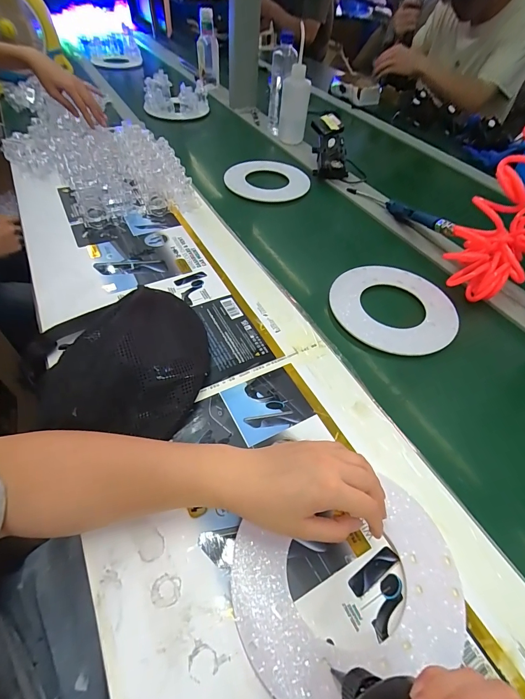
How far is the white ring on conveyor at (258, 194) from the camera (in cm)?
78.5
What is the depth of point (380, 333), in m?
0.534
